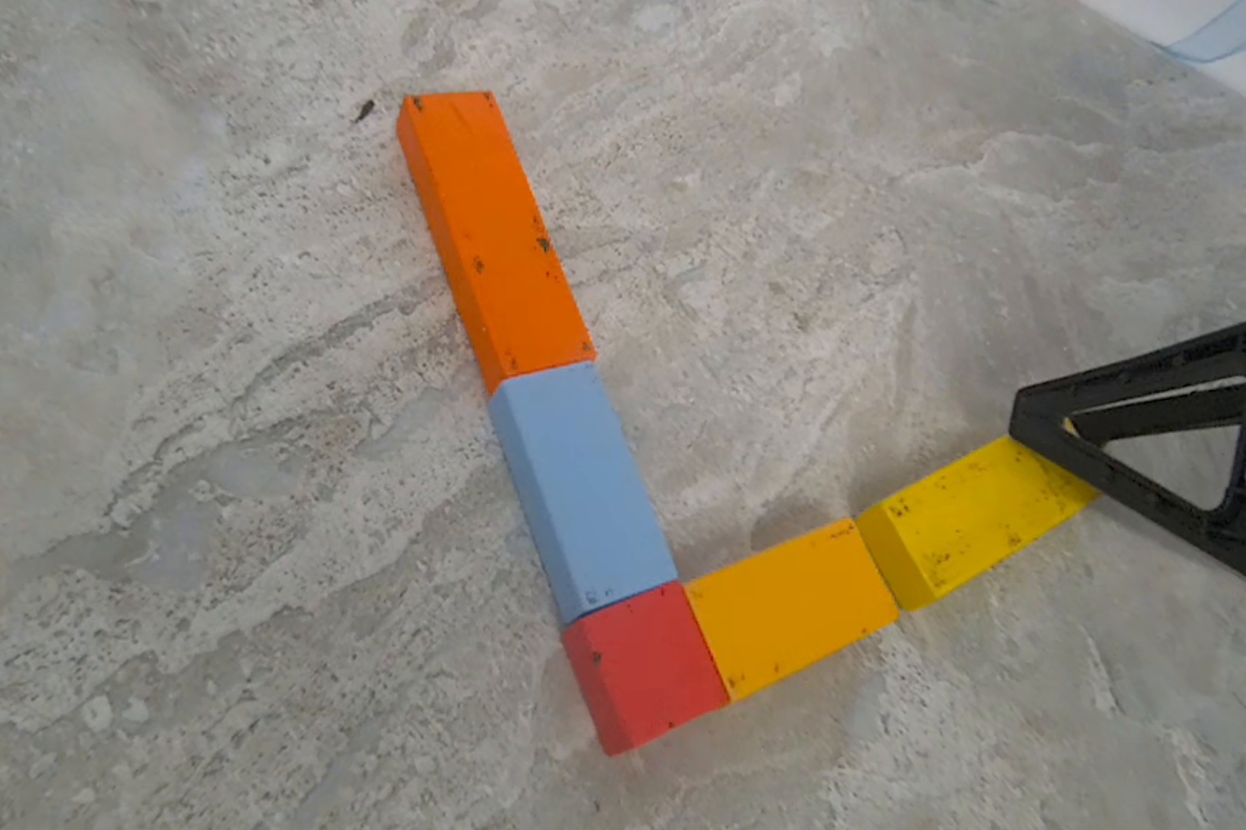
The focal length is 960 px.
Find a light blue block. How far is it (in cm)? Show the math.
Location: (579, 486)
Edges: (533, 373), (622, 601)
Span in the image = sqrt((622 - 533)^2 + (601 - 373)^2) = 245 px
True span ≈ 5.9 cm
Depth = focal length * true span / span in the image = 960 * 5.9 / 245 = 23.1 cm
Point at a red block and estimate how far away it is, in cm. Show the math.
Location: (639, 666)
Edges: (584, 693), (706, 643)
Span in the image = sqrt((706 - 584)^2 + (693 - 643)^2) = 132 px
True span ≈ 3.3 cm
Depth = focal length * true span / span in the image = 960 * 3.3 / 132 = 24.0 cm
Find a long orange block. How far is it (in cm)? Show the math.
Location: (495, 237)
Edges: (437, 95), (542, 370)
Span in the image = sqrt((542 - 437)^2 + (370 - 95)^2) = 294 px
True span ≈ 8.6 cm
Depth = focal length * true span / span in the image = 960 * 8.6 / 294 = 28.1 cm
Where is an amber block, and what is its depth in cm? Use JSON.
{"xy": [789, 606], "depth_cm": 25.2}
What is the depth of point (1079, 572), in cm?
31.2
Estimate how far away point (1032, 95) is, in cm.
42.2
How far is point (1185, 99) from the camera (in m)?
0.47
